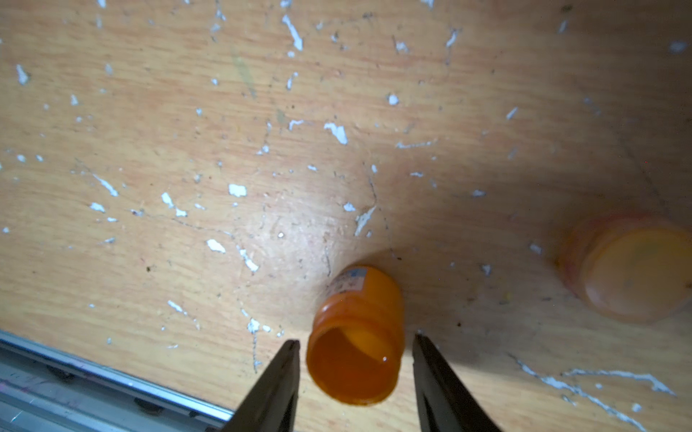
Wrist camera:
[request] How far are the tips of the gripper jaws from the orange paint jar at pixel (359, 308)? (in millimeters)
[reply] 27 mm
